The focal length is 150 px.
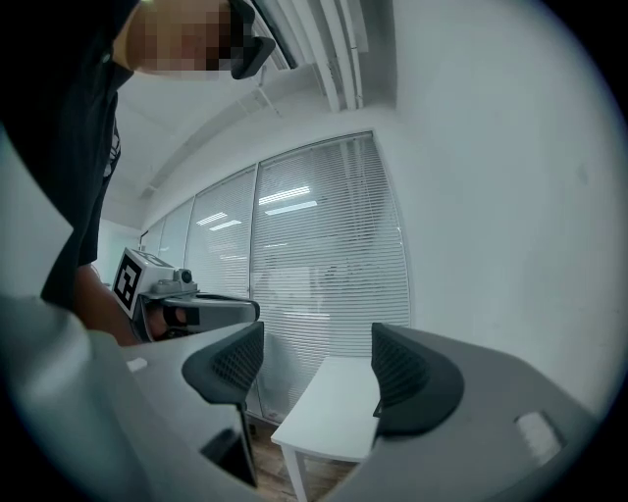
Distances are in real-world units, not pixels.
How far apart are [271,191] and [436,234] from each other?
128.9 cm

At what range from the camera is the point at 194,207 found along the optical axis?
1.61 metres

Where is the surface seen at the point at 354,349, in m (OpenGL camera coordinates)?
(0.253, -0.617, -0.797)

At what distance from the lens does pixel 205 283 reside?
1.28 m

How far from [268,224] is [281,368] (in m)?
1.11

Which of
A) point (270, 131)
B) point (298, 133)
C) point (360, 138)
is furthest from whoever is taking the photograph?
point (270, 131)

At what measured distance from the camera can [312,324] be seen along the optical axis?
909 millimetres

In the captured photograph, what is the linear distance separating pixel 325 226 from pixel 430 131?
1265mm

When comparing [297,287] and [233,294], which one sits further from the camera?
[233,294]

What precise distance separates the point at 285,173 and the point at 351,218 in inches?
29.01

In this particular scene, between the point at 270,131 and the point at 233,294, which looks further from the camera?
the point at 270,131

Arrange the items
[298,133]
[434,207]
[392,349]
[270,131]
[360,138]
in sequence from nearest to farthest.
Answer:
[392,349], [434,207], [360,138], [298,133], [270,131]

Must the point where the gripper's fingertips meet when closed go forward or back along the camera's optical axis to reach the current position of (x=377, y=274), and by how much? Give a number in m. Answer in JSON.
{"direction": "forward", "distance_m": 0.750}

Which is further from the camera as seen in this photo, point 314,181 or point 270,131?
point 270,131

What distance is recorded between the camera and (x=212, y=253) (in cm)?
131.6

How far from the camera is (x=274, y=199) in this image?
3.896 ft

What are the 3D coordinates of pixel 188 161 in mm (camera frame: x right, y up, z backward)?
(-2333, 1659, -2031)

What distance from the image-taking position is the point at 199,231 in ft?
4.80

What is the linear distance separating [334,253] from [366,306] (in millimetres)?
389

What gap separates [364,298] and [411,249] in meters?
0.42

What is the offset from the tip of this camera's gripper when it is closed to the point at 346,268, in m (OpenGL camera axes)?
(0.216, -0.063, -0.809)

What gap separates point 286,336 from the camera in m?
0.94

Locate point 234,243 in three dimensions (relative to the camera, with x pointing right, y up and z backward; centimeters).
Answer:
(-71.4, 5.5, -123.4)

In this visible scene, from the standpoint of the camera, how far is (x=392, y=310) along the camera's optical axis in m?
0.79

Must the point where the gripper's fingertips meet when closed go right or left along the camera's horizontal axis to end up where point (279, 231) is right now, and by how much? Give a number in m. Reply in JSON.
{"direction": "left", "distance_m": 0.258}

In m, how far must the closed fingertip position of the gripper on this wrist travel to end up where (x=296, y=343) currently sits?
1.00

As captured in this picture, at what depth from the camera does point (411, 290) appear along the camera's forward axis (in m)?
0.78
